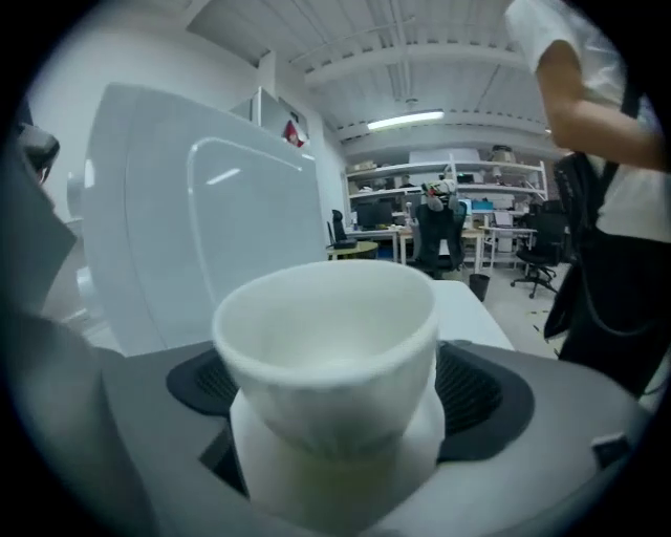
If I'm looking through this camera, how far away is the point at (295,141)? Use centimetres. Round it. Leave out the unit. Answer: 65
